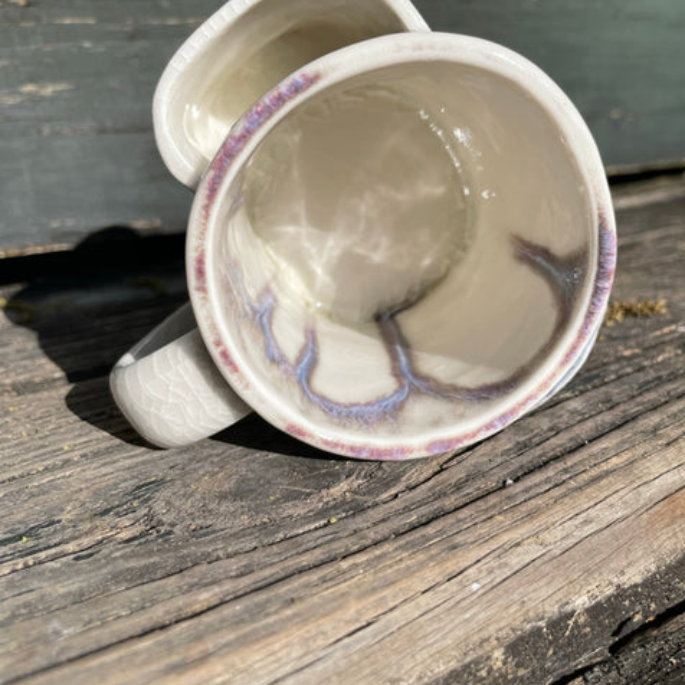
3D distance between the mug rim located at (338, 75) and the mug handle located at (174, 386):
7.0 centimeters.
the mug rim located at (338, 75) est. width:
8.4 centimeters.
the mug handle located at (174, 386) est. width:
2.4 centimeters.
